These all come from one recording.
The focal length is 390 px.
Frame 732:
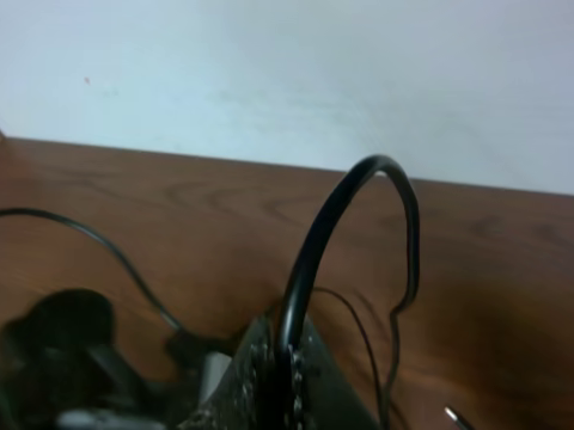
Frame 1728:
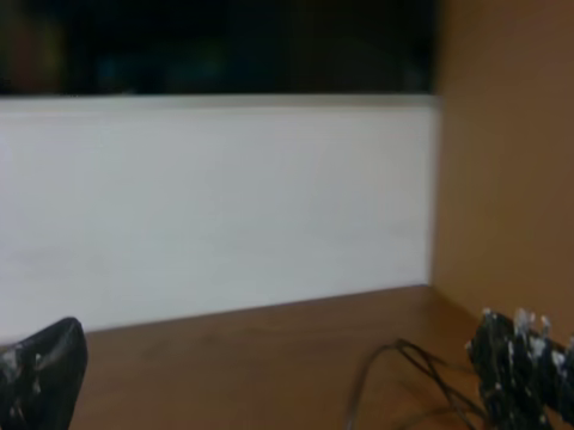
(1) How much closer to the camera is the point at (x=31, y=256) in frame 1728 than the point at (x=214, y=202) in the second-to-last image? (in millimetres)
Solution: 115 mm
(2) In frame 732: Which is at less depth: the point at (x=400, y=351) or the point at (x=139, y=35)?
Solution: the point at (x=400, y=351)
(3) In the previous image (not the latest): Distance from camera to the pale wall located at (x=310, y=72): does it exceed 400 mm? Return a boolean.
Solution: true
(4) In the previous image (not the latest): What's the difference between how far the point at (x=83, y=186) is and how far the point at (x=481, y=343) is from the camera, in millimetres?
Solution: ~268 mm
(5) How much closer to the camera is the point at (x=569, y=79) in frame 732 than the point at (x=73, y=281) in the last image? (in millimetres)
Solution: 123 mm
